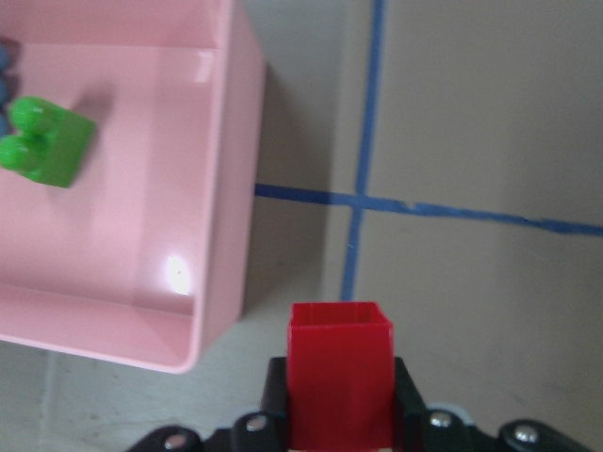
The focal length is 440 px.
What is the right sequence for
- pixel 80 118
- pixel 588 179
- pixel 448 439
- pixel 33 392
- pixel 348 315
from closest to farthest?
pixel 448 439, pixel 348 315, pixel 588 179, pixel 80 118, pixel 33 392

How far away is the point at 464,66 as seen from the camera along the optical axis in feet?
1.051

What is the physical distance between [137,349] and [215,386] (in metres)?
0.101

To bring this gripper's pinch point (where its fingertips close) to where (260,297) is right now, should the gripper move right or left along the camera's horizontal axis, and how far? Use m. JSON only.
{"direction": "left", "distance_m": 0.046}

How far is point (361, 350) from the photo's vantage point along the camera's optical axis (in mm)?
128

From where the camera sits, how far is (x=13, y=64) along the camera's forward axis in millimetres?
389

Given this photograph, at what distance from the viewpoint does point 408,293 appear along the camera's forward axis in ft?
1.065

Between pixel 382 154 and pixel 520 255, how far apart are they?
123mm

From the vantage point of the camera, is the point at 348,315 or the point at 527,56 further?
the point at 527,56

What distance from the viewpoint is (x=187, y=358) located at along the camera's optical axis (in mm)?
249

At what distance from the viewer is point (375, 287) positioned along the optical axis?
1.080 ft

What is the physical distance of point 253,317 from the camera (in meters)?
0.347

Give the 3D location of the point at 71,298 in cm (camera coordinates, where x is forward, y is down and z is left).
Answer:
(37.6, 6.1, 20.0)

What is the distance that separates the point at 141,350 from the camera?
0.273m

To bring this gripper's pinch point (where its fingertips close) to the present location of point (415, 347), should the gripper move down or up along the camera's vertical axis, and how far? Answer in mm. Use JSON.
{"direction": "down", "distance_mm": 31}

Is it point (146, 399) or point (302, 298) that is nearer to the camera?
point (302, 298)

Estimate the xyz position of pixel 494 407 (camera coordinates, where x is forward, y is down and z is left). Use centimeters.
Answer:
(31.1, 12.8, -13.7)

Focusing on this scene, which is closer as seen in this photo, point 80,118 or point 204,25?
point 204,25

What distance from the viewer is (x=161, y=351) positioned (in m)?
0.274

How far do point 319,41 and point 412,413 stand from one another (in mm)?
296

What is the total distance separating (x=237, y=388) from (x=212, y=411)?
3.0 cm

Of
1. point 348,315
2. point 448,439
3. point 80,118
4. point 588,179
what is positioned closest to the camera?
point 448,439

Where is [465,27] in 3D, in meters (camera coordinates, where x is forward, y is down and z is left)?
(0.320, -0.147, -0.120)

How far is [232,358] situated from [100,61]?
27.5 centimetres

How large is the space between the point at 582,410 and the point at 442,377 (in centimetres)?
9.5

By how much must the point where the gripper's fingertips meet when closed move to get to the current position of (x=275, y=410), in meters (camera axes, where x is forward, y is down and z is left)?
(-0.039, -0.007, 0.020)

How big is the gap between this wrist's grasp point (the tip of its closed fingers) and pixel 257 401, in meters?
0.207
